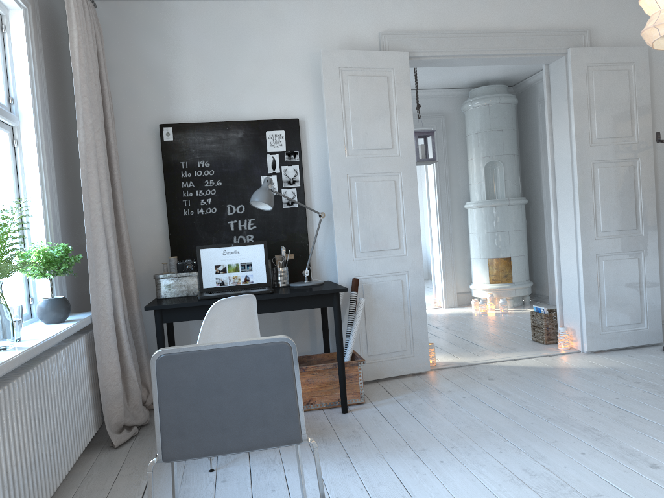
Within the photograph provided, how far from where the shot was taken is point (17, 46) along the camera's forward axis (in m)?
2.94

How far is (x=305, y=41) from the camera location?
408 centimetres

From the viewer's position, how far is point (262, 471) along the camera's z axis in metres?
2.70

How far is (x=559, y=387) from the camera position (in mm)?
3666

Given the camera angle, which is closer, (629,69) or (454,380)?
(454,380)

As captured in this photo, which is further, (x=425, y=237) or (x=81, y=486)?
(x=425, y=237)

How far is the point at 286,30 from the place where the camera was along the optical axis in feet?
13.3

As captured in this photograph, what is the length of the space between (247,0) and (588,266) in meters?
3.19

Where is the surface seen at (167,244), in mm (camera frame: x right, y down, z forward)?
(-1132, -102, 3961)

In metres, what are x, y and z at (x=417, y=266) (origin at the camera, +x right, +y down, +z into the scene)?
(0.63, 0.05, 4.20)

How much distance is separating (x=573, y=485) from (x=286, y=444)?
128 centimetres

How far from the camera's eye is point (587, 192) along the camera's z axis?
14.5 feet

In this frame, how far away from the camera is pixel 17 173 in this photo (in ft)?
9.63

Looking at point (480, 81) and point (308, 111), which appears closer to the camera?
point (308, 111)

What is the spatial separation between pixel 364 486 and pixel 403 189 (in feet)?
7.46

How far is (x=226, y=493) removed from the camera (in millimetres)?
2486

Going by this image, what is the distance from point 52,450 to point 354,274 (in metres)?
2.22

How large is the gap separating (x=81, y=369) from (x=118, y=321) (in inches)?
15.3

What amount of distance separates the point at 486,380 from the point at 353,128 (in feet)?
6.46

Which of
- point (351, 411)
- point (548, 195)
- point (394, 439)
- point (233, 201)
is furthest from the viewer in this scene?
point (548, 195)

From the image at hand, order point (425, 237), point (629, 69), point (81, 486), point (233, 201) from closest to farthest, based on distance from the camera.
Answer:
point (81, 486)
point (233, 201)
point (629, 69)
point (425, 237)

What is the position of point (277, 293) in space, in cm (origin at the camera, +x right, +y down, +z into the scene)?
(-32, 20, 339)

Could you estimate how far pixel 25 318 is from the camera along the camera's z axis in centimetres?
289
